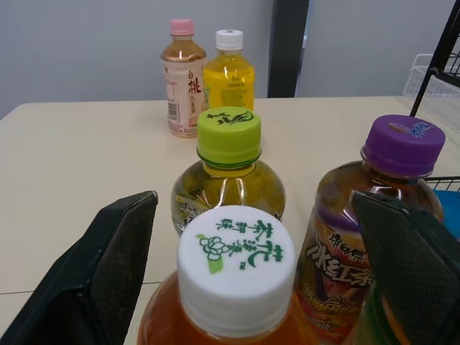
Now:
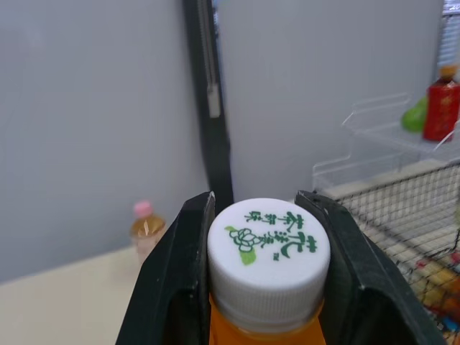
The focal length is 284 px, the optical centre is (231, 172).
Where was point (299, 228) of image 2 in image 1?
on the gripper
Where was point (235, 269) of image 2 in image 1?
moved
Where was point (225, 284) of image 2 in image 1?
on the gripper
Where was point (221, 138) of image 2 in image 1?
out of view
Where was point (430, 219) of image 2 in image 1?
out of view
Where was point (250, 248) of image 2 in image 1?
moved
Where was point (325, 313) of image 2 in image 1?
on the gripper
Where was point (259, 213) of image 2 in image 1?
on the gripper
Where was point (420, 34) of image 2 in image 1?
out of view
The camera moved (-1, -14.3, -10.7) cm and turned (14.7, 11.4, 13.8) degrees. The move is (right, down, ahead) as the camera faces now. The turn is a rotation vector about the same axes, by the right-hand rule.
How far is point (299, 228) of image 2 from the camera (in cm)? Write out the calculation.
In image 1: it moves with the camera, so can't triangulate
Depth ≈ 7.3 cm
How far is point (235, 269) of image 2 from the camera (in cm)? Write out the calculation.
In image 1: it moved, so can't triangulate
Depth ≈ 6.4 cm
